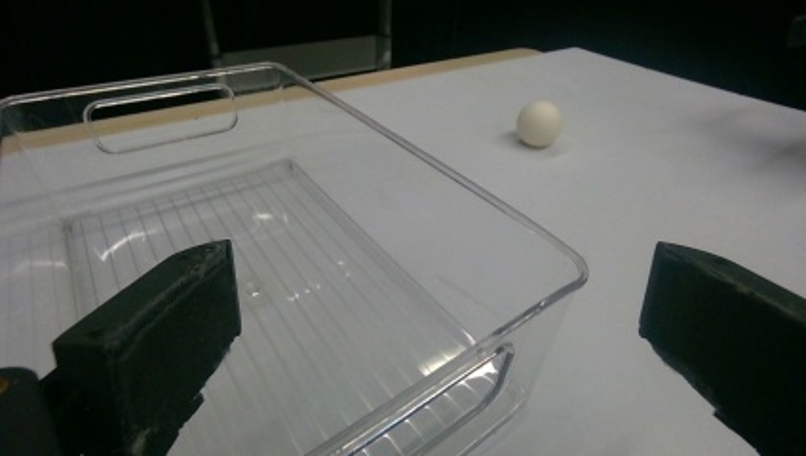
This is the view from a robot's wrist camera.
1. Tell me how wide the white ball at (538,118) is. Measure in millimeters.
38 mm
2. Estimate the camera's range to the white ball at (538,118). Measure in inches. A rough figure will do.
14 in from the camera.
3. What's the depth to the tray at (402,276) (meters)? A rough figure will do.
I'd estimate 0.24 m.
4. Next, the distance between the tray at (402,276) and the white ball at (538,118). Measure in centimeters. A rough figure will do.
approx 21 cm
